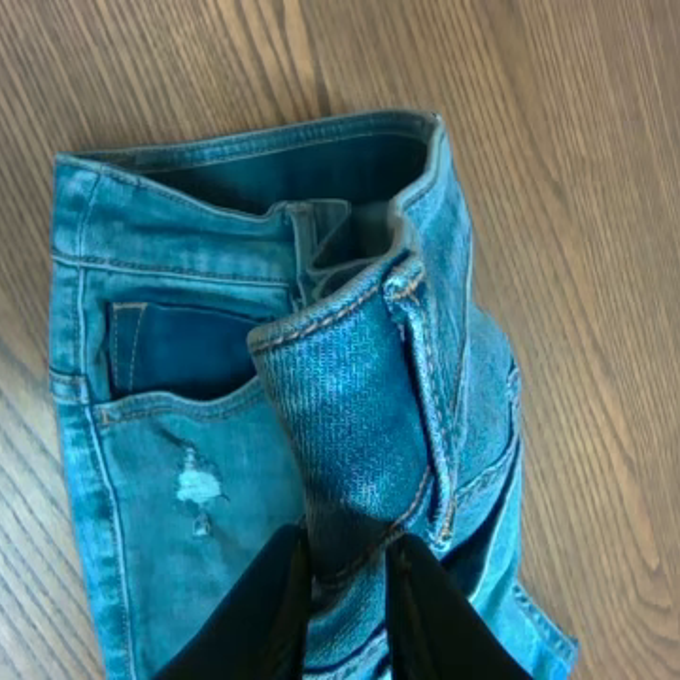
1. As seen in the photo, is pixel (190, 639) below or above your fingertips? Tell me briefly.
In the photo, pixel (190, 639) is below the fingertips.
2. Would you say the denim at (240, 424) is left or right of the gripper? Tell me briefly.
Left.
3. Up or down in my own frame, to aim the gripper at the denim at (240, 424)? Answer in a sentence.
The gripper should go down.
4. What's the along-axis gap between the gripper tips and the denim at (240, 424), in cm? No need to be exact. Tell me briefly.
Looks like 15 centimeters.
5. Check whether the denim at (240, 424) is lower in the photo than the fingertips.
No.
